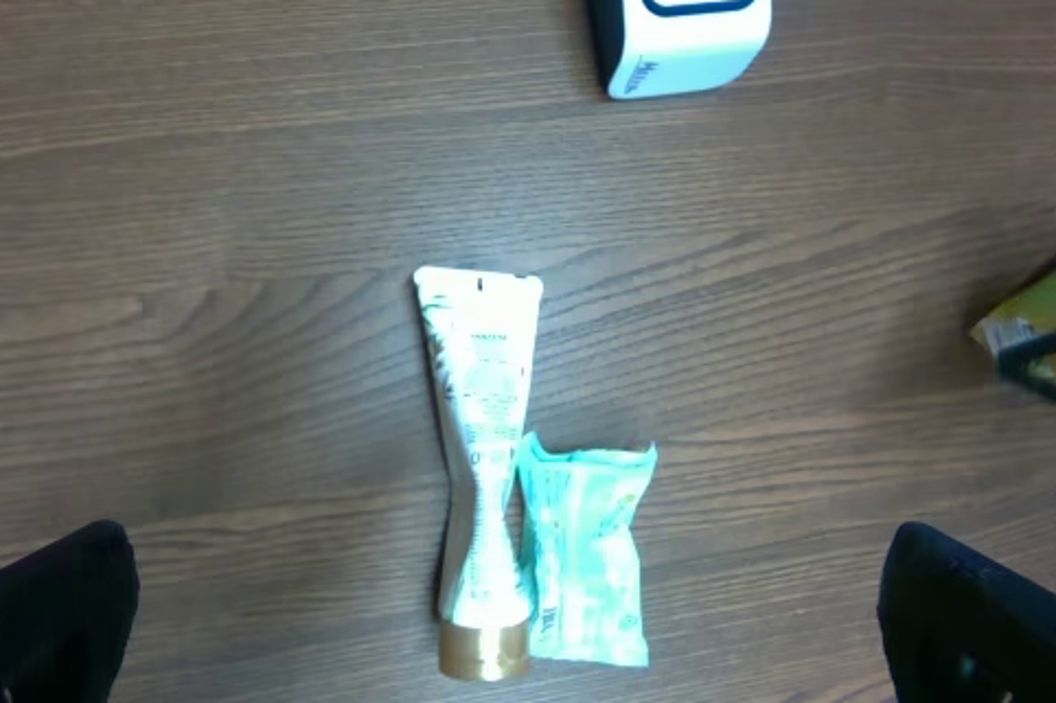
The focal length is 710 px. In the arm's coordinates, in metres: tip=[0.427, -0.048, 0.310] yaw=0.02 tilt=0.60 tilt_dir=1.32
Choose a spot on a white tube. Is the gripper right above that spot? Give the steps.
White tube: at (480, 305)
Where the gripper would land: (396, 433)
Error right in the picture ≈ 0.043 m
Error up in the picture ≈ 0.071 m
Picture right, in the arm's axes = (cos(yaw), sin(yaw)) = (cos(0.02), sin(0.02)) = (1.000, 0.020)
Picture up, in the arm's axes = (-sin(yaw), cos(yaw)) = (-0.020, 1.000)
Move = error right · picture right + error up · picture up = 0.043 · (1.000, 0.020) + 0.071 · (-0.020, 1.000) = (0.042, 0.072) m
Goal = tip + move = (0.427, -0.048) + (0.042, 0.072) = (0.469, 0.024) m
Distance to move = √(0.042² + 0.072²) = 0.083 m
Lined up (within 0.02 m)? 0.083 ≥ 0.02, so no
